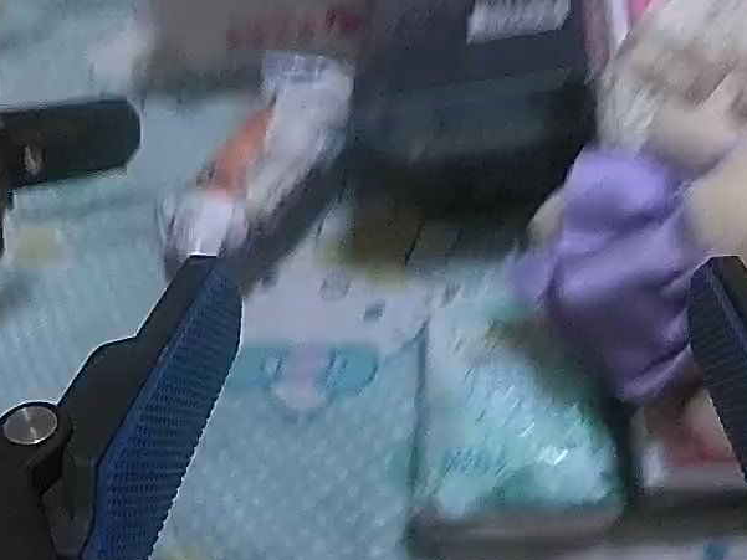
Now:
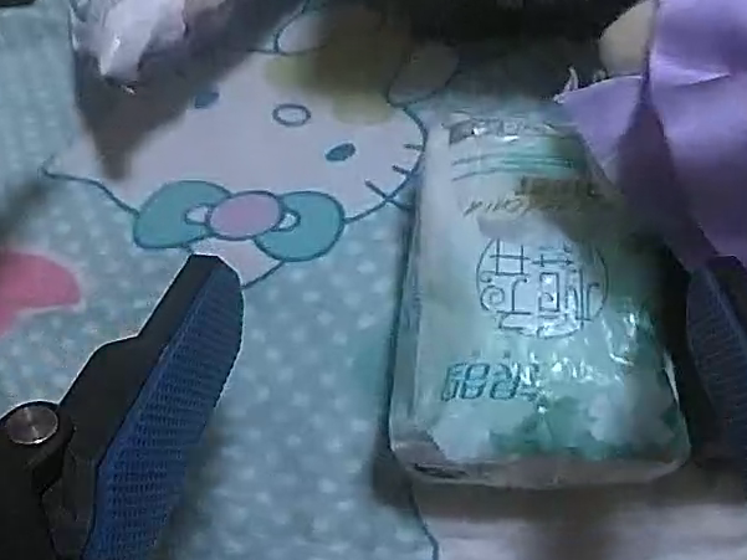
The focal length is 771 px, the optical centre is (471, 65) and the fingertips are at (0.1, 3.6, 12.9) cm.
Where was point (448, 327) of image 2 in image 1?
[444, 425]
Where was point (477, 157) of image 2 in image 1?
[464, 306]
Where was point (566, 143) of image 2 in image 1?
[518, 294]
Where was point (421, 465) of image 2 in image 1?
[433, 524]
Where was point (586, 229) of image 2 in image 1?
[540, 350]
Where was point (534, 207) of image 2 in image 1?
[502, 339]
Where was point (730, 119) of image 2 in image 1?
[604, 277]
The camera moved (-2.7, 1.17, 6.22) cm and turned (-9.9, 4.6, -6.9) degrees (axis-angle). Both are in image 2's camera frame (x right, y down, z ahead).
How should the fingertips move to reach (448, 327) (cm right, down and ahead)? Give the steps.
Same point in image 1: (444, 425)
Lens distortion: large, but it has little effect on this depth
Without the rotation = (444, 425) rotated by (9.9, -4.6, 6.9) degrees = (352, 267)
Disparity in x = 352 - 448 = -96 px
Pixels from centre = 352 - 471 = -119 px
Depth = (focal length * move right - pixels from centre * move ahead) / disparity = (771 * (-2.7) - (-119) * 6.22) / (-96) = (-2081.7 - (-740.18)) / (-96) = -1341.52 / (-96) = 14.0 cm
Right of the camera ~ -0.5 cm
Down from the camera ~ 5.0 cm
From the fingertips = (right, down, depth) - fingertips = (-0.5, 5.0, 14.0) - (0.1, 3.6, 12.9) = (-0.6, 1.4, 1.1) cm
Between the fingers? maybe
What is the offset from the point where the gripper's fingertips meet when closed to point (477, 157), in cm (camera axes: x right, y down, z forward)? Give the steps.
Same point in image 1: (464, 306)
Lens distortion: small
Without the rotation = (464, 306) rotated by (9.9, -4.6, 6.9) degrees = (383, 161)
Disparity in x = 383 - 477 = -94 px
Pixels from centre = 383 - 471 = -88 px
Depth = (focal length * move right - pixels from centre * move ahead) / disparity = (771 * (-2.7) - (-88) * 6.22) / (-94) = (-2081.7 - (-547.36)) / (-94) = -1534.34 / (-94) = 16.3 cm
Right of the camera = (x - centre x) * depth / focal length = (477 - 471) * 16.3 / 771 = 0.1 cm
Down from the camera = (y - centre y) * depth / focal length = (157 - 65) * 16.3 / 771 = 1.9 cm
From the fingertips = (right, down, depth) - fingertips = (0.1, 1.9, 16.3) - (0.1, 3.6, 12.9) = (0.0, -1.7, 3.4) cm
Between the fingers? no
